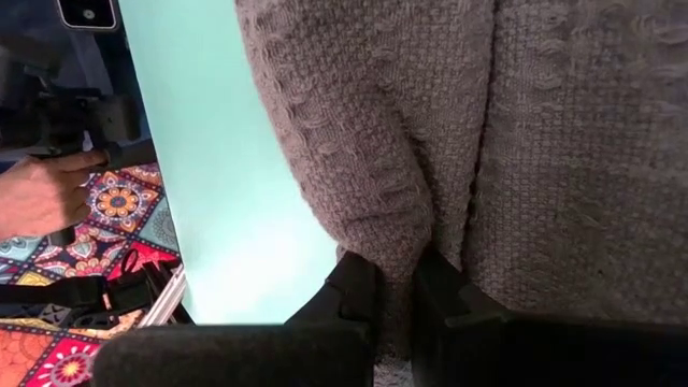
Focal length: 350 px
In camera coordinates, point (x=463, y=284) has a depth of 0.074m.
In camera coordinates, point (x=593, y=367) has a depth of 0.035m.
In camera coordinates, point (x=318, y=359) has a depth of 0.035m.
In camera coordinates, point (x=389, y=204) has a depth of 0.089m.
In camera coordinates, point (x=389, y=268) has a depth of 0.087m.
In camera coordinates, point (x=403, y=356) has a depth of 0.091m.
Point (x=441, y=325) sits 0.065m from the camera.
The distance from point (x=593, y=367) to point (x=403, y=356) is 0.062m.
